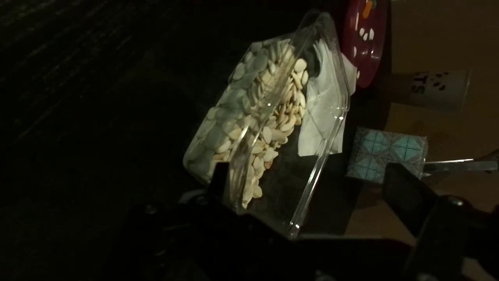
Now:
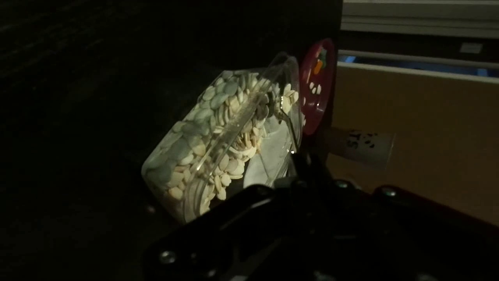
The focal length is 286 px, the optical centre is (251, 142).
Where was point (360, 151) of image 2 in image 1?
[428, 95]
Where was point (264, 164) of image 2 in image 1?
[317, 126]
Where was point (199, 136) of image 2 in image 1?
[233, 120]
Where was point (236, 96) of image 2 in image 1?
[267, 70]
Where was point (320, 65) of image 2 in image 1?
[370, 6]
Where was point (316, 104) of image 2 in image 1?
[370, 51]
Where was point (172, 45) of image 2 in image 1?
[190, 31]
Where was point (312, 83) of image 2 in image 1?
[362, 29]
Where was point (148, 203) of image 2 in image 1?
[197, 190]
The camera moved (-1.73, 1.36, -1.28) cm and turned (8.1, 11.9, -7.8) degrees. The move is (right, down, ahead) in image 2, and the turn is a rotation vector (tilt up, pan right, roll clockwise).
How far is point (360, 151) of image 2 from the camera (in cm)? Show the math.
Same point in image 1: (428, 95)
Lens distortion: small
Without the rotation = (428, 95) rotated by (-8.1, -11.9, 7.8) degrees = (355, 156)
Disparity in x = 355 - 360 = -5 px, too small to triangulate
Depth by eye ≈ 65.3 cm
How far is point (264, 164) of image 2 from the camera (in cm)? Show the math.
Same point in image 1: (317, 126)
Lens distortion: small
Without the rotation = (317, 126) rotated by (-8.1, -11.9, 7.8) degrees = (255, 171)
Disparity in x = 255 - 264 = -9 px, too small to triangulate
Depth by eye ≈ 42.9 cm
